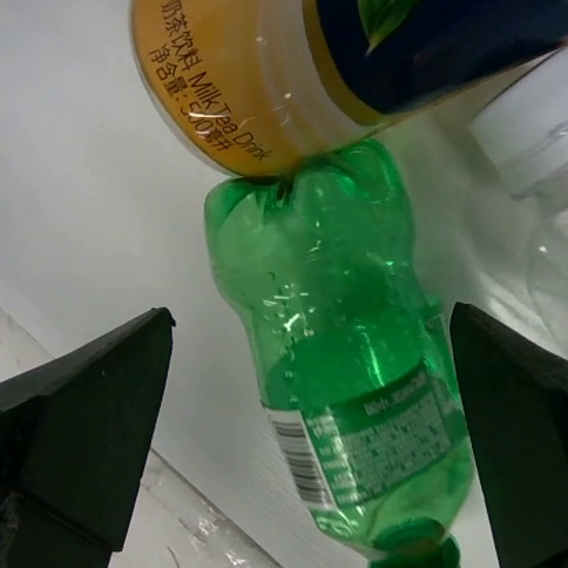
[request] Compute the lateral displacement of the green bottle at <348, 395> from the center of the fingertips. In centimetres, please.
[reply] Right: 1.0 centimeters.
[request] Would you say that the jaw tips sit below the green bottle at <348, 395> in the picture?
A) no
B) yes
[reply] A) no
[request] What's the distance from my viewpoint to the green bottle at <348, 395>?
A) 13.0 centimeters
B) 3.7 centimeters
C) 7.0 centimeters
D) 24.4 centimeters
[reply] A) 13.0 centimeters
